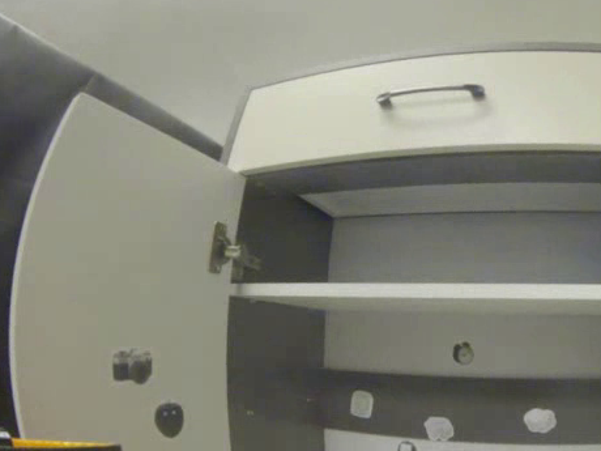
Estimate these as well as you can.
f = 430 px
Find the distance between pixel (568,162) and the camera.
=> 30.8 centimeters, roughly.
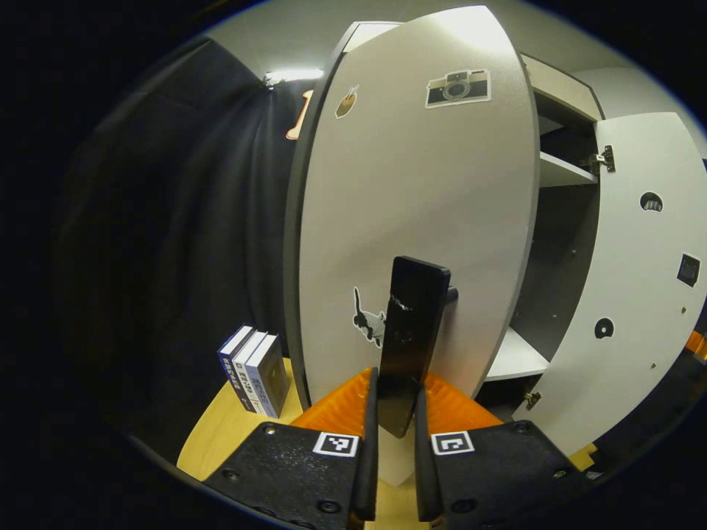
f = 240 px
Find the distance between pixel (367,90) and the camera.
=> 13.0 centimeters, roughly.
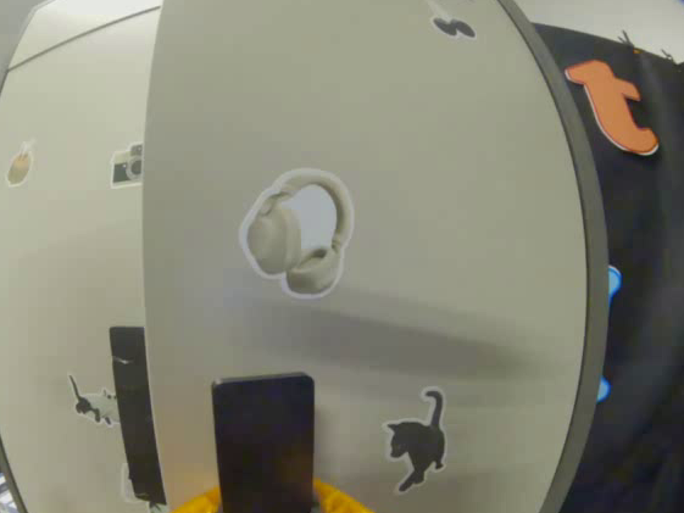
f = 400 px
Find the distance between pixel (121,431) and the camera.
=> 18.5 centimeters, roughly.
